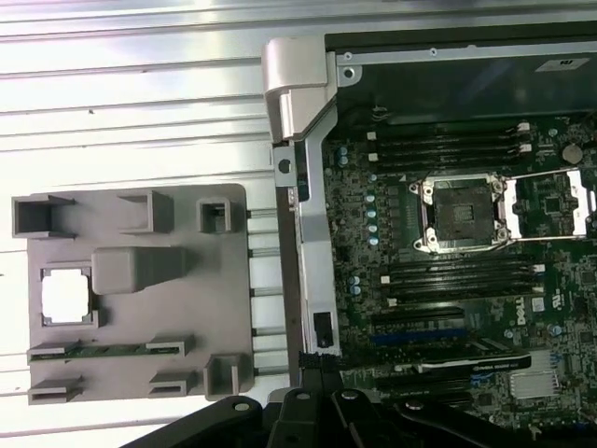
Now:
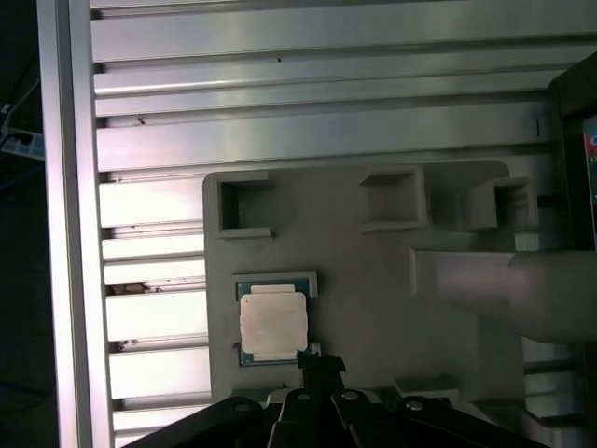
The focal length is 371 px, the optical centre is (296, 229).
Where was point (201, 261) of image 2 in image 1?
[26, 255]
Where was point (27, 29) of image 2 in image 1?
out of view
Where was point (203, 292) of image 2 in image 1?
[26, 276]
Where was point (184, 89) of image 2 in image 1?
[18, 134]
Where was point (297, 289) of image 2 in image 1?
[82, 273]
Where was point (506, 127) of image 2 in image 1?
[245, 160]
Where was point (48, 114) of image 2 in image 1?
out of view
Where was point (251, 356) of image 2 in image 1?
[50, 318]
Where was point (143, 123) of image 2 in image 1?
out of view
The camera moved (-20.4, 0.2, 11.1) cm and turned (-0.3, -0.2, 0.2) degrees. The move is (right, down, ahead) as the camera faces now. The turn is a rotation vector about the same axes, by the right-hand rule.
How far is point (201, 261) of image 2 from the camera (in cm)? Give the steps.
Same point in image 1: (26, 255)
Lens distortion: small
Without the rotation = (26, 255) rotated by (0.3, 0.2, -0.2) degrees = (28, 254)
Shift in x = 28 - 201 = -173 px
Pixels from centre = 28 - 296 = -268 px
Depth = (focal length · move right - pixels from centre · move ahead) / shift = (371 · (-20.4) - (-268) · 11.1) / (-173) = (-7568.4 - (-2974.8)) / (-173) = -4593.6 / (-173) = 26.6 cm
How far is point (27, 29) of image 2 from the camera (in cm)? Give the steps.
Same point in image 1: out of view, so can't triangulate
Estimated depth ≈ 107.1 cm
